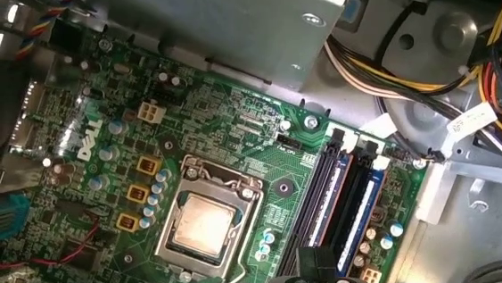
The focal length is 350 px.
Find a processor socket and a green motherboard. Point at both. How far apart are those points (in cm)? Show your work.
Processor socket: at (215, 208), depth ≈ 21.2 cm
Green motherboard: at (123, 123), depth ≈ 21.2 cm
Offset across the image ≈ 7.5 cm
Depth offset = 21.2 - 21.2 = 0.0 cm
Straight-line distance = sqrt(offset across the image^2 + depth offset^2) = sqrt(7.5^2 + 0.0^2) = 7.5 cm
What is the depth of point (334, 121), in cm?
21.7
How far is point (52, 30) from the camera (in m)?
0.185
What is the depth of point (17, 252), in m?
0.215
